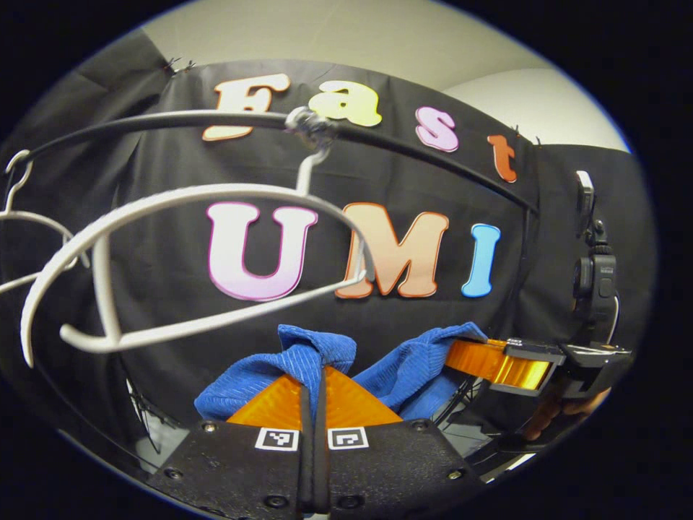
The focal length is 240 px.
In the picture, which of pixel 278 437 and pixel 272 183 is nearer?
pixel 278 437

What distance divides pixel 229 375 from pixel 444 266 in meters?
0.70

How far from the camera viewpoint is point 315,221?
2.001ft

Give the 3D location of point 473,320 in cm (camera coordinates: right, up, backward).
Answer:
(44.8, -23.0, -69.2)

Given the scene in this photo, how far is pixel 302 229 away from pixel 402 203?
29.8 centimetres

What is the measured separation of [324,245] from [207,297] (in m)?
0.36

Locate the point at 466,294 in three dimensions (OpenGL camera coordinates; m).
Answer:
(0.414, -0.127, -0.705)

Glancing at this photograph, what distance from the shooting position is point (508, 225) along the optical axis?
66.1 cm

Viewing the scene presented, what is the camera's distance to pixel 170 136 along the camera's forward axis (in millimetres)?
467

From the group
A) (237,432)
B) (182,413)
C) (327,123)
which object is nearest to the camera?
(237,432)

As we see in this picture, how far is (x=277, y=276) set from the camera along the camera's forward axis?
0.59 m

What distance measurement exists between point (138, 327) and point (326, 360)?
71.5cm

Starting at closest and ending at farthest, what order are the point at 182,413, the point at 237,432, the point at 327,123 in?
the point at 237,432
the point at 327,123
the point at 182,413

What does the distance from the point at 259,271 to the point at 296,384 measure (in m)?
0.52

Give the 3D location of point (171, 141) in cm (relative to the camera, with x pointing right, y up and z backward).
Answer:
(-52.6, 43.7, -47.3)

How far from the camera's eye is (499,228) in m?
0.68

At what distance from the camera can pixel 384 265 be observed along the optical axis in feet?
2.09

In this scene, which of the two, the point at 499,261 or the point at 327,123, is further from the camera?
the point at 499,261

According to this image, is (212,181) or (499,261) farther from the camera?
(499,261)

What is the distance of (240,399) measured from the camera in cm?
10.5

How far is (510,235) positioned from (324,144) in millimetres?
765

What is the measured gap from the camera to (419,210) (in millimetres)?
656

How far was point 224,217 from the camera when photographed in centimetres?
55.0
